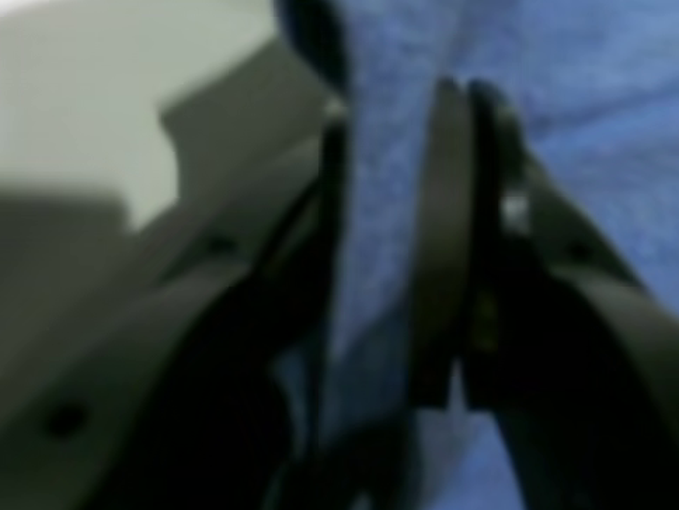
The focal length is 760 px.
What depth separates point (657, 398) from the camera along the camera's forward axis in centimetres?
6.6

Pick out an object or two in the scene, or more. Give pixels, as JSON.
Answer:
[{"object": "blue t-shirt", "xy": [661, 121]}]

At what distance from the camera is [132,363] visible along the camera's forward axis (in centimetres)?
7.5

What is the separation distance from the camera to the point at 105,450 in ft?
0.214

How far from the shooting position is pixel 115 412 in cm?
6.9

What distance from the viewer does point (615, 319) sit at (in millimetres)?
76

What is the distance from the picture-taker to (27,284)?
0.148 m

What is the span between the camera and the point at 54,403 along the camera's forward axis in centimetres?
7.1

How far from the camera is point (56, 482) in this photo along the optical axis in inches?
2.46

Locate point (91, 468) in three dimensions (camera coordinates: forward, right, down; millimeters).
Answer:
(63, -19, 16)
